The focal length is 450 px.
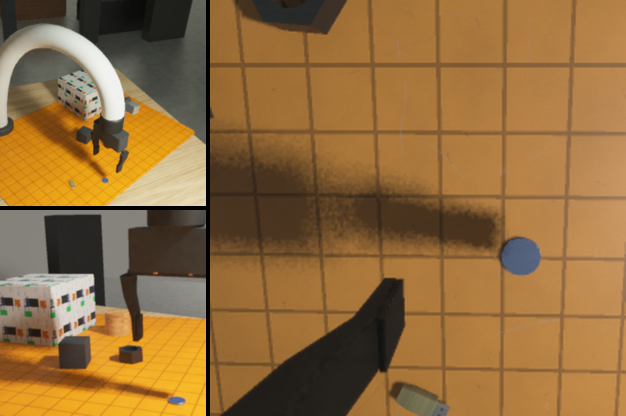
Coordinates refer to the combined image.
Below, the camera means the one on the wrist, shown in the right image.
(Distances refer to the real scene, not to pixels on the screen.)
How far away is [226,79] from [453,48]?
0.101 metres

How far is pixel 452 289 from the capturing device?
0.210 meters

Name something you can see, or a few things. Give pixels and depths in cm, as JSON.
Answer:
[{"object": "coin", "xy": [521, 256], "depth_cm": 19.9}, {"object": "plug", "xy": [422, 402], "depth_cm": 21.6}]

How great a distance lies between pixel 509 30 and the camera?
0.185m

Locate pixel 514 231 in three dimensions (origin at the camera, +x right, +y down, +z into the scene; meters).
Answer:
(0.044, 0.011, 0.199)

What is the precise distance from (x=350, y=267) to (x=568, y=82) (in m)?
0.130

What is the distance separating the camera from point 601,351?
0.660 feet

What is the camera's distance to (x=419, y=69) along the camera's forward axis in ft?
0.639

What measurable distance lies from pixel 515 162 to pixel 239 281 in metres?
0.143

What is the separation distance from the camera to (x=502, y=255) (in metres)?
0.200

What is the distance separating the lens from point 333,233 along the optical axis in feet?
0.709

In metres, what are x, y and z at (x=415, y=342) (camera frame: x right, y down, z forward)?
(-0.001, 0.066, 0.218)

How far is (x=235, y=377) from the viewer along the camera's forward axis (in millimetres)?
240

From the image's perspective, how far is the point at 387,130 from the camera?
0.202 m
